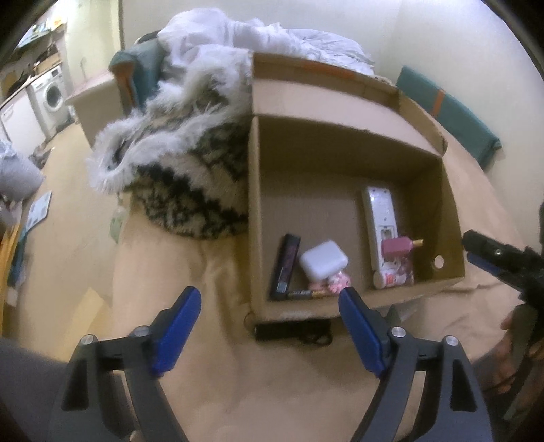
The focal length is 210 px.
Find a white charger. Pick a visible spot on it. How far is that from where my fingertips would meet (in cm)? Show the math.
Where the fingertips would meet: pixel (268, 285), depth ≈ 13.1 cm
White charger: pixel (325, 260), depth ≈ 23.5 cm
Ahead = object depth - fingertip depth = 23.5 - 13.1 = 10.4 cm
Right of the fingertips ≈ 6.6 cm
Down from the fingertips ≈ -0.1 cm
Distance = √(ahead² + right² + down²) = √(10.4² + 6.6² + (-0.1)²) = 12.3 cm
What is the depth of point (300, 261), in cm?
24.3
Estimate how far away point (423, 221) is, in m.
0.274
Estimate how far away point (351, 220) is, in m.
0.281
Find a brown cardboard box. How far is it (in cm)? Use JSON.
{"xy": [331, 131], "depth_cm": 19.8}
